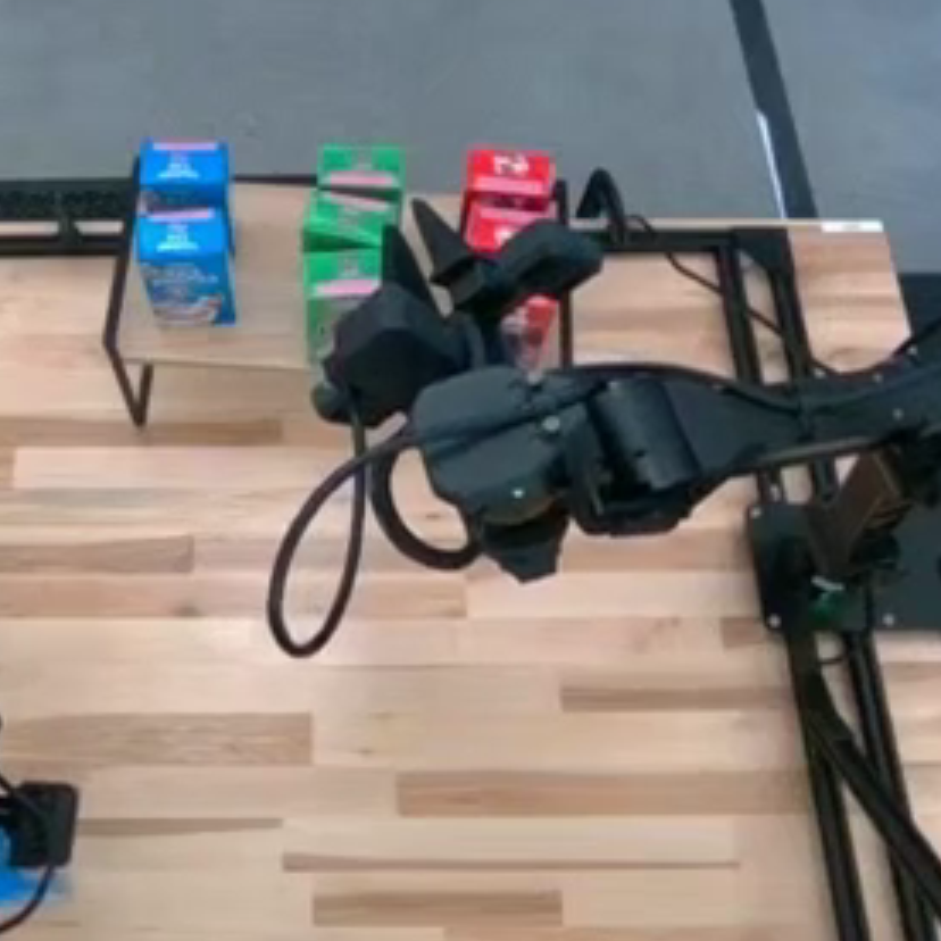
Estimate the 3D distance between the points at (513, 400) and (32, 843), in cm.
48.9
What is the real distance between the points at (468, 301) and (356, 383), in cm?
7.7
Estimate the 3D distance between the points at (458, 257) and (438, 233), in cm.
4.0
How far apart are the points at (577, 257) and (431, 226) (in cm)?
9.8
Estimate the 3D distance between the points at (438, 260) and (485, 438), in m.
0.155
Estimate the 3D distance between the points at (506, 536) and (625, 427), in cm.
8.1
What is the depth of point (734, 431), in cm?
55.7
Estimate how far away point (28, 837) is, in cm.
74.4
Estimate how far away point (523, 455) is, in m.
0.472
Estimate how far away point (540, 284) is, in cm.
55.7
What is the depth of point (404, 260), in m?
0.649
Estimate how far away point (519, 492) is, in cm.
48.0
